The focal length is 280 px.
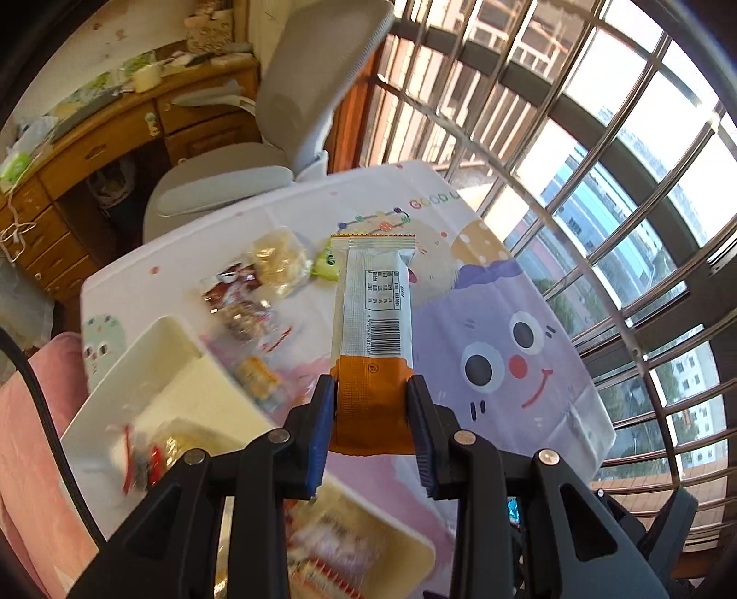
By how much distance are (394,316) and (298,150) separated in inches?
19.02

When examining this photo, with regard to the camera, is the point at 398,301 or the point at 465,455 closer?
the point at 465,455

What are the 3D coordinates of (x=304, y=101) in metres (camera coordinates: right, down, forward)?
(-0.132, -0.442, 0.465)

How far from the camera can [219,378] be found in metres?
0.28

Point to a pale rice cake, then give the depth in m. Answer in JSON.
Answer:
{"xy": [281, 262], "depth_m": 0.315}

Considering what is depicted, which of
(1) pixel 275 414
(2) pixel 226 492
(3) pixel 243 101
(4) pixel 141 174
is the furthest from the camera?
(4) pixel 141 174

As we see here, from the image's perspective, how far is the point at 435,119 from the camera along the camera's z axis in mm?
532

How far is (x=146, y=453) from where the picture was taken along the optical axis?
0.19 m

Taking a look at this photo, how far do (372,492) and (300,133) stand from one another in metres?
0.61

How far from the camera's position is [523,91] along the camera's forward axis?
34.1 centimetres

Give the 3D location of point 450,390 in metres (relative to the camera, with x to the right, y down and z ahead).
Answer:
(0.099, 0.092, 0.318)

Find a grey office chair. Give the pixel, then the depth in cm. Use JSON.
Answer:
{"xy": [286, 115], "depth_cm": 55.0}

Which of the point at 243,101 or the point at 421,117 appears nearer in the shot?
the point at 421,117

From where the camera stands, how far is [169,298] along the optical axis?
0.30m

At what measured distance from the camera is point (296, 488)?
0.213 ft

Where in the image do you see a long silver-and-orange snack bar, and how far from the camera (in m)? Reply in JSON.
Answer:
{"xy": [373, 300], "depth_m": 0.150}

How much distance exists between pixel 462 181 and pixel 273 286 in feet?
1.64

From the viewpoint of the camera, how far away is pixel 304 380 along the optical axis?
0.29 m

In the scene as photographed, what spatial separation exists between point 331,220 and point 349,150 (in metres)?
0.60

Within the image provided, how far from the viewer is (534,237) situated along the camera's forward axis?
1.600 ft

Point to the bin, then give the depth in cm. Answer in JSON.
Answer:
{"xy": [152, 349], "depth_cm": 21.5}
